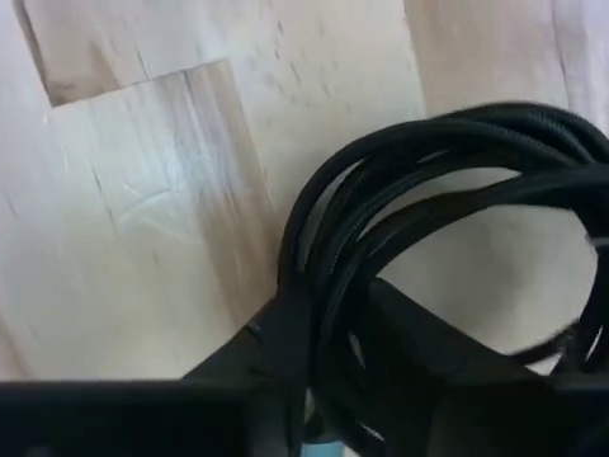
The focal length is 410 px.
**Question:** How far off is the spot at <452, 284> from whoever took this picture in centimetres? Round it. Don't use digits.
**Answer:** Eleven centimetres

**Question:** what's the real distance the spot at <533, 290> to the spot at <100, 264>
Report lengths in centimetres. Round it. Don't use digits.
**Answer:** Twelve centimetres

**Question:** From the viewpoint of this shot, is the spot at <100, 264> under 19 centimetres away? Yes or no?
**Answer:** Yes

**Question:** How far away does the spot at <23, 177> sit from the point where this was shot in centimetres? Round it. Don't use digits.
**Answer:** Ten centimetres

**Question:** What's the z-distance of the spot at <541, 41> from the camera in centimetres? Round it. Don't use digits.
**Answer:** Ten centimetres

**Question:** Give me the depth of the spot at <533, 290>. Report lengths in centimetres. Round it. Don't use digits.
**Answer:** Eleven centimetres

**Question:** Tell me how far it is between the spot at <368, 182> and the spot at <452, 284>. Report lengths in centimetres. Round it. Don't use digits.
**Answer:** Four centimetres

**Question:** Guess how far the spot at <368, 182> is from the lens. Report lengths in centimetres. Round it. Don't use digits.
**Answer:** Ten centimetres

